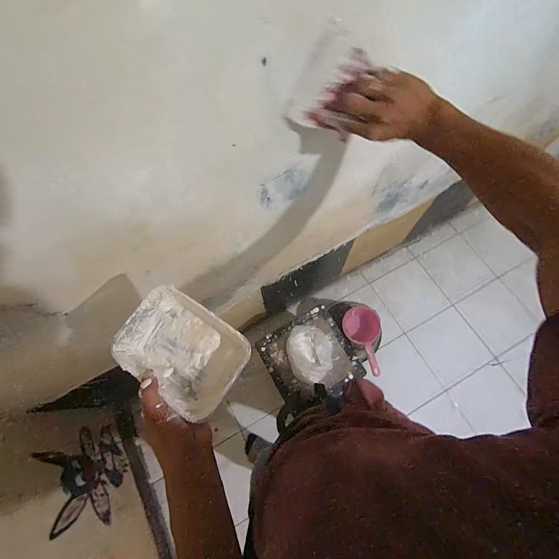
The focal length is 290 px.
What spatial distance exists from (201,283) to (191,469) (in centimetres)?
46.5

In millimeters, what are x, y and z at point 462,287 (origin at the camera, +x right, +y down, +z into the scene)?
(927, 43, 1481)

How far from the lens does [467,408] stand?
1.196m

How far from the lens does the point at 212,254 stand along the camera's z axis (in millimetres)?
672

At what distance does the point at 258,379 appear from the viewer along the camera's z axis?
4.452 ft

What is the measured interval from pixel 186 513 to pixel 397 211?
1.004 meters

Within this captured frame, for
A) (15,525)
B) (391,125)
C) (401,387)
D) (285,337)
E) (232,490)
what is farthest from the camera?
(401,387)

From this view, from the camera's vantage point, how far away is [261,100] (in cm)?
39.7

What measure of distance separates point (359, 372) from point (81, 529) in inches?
37.57

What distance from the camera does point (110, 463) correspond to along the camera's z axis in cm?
104.2

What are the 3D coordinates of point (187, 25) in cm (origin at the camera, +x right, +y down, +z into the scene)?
(-9.1, -25.1, 28.8)

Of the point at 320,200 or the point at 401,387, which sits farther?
the point at 401,387

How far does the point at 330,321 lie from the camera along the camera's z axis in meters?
1.082

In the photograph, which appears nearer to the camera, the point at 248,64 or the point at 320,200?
the point at 248,64

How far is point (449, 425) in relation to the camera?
4.019ft

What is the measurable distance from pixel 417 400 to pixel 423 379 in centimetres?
9.7

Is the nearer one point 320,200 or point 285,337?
point 320,200

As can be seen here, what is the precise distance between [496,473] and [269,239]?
58.7 cm

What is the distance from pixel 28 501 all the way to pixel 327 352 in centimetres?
85.9

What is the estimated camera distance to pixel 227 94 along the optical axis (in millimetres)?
367

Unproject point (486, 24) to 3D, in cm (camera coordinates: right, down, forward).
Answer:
(47.8, -58.8, 67.3)

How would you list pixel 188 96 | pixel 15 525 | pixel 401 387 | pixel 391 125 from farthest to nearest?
pixel 401 387 > pixel 15 525 > pixel 391 125 > pixel 188 96

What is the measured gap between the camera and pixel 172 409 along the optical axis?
0.357m
